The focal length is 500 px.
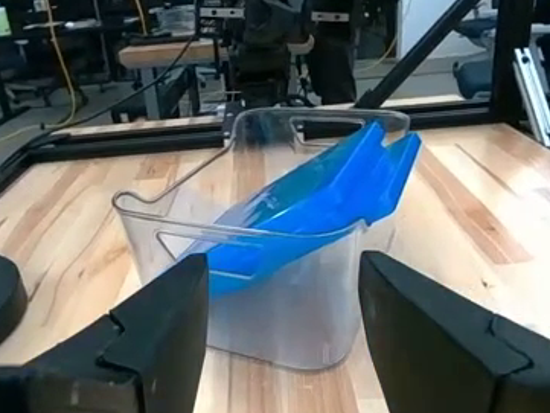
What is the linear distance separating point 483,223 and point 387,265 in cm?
43.1

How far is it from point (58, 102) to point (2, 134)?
0.650 metres

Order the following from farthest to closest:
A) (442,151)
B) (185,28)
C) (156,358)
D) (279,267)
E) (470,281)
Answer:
(185,28) → (442,151) → (470,281) → (279,267) → (156,358)

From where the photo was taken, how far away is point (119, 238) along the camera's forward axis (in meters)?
0.508

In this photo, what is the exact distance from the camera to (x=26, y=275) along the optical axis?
0.453 m

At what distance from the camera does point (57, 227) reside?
0.538 meters

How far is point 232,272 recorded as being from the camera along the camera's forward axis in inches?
11.46

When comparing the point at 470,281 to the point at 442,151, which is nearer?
the point at 470,281

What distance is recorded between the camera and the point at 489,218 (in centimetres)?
49.9

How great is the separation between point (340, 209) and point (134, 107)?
7.422 feet

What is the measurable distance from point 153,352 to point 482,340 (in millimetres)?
44

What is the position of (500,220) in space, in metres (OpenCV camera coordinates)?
(0.218, 0.013, 0.495)

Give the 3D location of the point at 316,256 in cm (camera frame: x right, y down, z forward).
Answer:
(2.3, 2.9, 29.1)

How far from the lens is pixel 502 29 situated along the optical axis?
2.303 feet

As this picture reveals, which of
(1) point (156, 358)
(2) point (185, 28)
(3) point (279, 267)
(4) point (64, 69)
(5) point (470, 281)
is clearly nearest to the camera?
(1) point (156, 358)

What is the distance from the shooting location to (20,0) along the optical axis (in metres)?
3.664

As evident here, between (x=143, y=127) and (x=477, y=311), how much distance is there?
0.859m

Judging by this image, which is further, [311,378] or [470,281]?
[470,281]

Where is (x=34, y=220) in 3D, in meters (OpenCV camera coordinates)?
(-0.281, 0.016, 0.558)

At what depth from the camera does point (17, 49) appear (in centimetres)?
383.8

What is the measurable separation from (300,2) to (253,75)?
189 mm

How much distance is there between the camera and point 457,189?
1.842ft

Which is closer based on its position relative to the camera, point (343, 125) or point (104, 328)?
point (104, 328)
